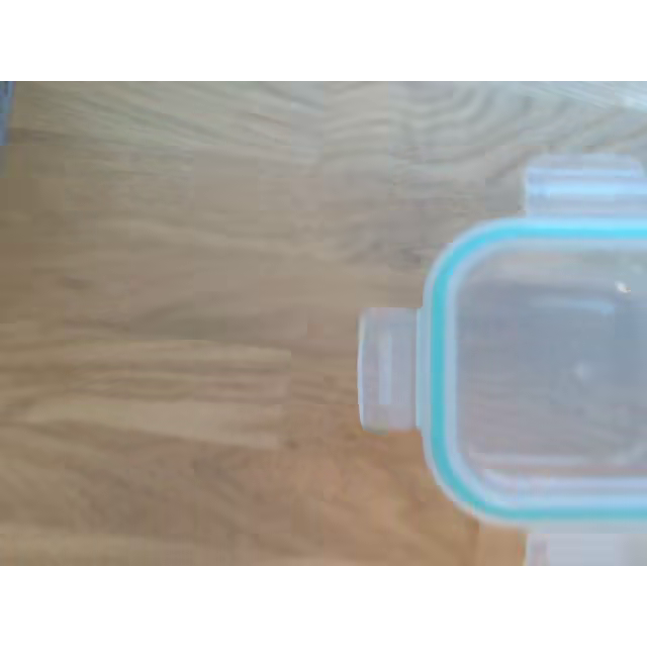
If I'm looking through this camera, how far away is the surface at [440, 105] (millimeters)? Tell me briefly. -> 310 millimetres, roughly.
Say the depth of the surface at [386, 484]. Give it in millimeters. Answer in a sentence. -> It's 293 millimetres away.
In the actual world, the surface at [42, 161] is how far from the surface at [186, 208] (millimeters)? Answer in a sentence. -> My estimate is 75 millimetres.
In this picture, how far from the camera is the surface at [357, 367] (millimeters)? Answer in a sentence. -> Its depth is about 297 millimetres.
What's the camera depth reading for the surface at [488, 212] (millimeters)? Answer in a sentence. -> Its depth is about 305 millimetres.
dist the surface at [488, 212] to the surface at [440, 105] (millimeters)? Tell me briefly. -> 60 millimetres or so.
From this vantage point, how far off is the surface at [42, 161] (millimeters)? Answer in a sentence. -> It's roughly 305 millimetres from the lens.
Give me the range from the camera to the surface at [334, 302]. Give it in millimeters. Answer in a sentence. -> I'd estimate 300 millimetres.
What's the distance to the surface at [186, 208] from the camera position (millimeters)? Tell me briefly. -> Close to 304 millimetres.
